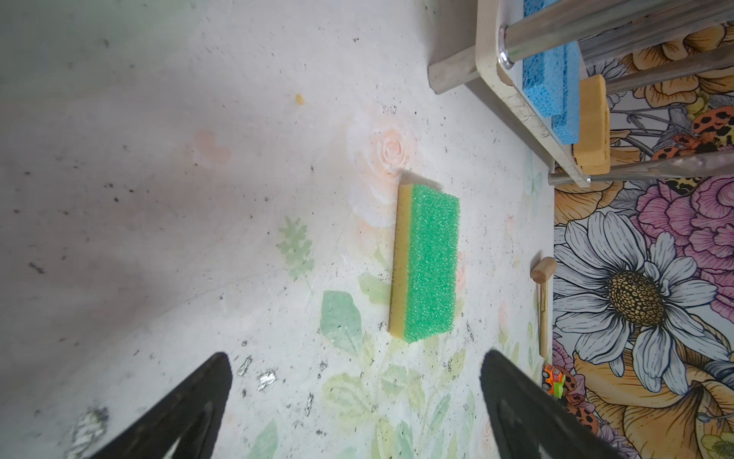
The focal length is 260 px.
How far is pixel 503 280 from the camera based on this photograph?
37.9 cm

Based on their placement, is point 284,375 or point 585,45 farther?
point 585,45

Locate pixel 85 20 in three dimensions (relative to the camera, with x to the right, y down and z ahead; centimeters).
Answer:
(-10.2, -7.0, 9.7)

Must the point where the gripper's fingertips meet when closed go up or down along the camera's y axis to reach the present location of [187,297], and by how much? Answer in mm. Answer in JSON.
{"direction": "up", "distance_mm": 18}

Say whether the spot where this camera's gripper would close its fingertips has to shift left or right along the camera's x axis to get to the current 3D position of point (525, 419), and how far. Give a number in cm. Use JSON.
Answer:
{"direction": "right", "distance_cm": 4.9}

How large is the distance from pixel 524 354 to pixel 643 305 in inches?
12.61

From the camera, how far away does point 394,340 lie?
0.706ft

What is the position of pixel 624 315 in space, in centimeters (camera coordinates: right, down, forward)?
(57.2, 19.0, 55.3)

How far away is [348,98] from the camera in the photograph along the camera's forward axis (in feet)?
0.60

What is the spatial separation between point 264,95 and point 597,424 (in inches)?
34.69

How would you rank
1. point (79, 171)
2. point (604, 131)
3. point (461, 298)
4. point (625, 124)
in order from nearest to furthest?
point (79, 171) < point (461, 298) < point (604, 131) < point (625, 124)

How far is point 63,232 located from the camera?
0.09 m

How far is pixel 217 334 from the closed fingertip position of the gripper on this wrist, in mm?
75

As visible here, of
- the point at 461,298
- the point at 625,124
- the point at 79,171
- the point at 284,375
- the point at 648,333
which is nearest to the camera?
the point at 79,171

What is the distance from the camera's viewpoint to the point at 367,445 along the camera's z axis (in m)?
0.19

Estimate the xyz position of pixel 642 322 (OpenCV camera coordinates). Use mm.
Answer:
(589, 197, 533)

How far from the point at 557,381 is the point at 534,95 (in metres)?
0.54

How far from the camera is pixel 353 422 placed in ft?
0.60

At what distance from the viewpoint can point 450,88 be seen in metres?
0.24

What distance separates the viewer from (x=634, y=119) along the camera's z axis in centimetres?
55.5

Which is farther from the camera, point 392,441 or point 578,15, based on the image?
point 392,441

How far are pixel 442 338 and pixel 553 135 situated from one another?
0.861 ft

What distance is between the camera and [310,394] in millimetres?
161

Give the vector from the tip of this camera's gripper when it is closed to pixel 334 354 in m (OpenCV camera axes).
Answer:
(-0.015, 0.033, 0.079)

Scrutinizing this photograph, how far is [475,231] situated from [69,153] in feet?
1.10

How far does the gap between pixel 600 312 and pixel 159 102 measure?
82.2 cm

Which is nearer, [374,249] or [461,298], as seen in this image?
[374,249]
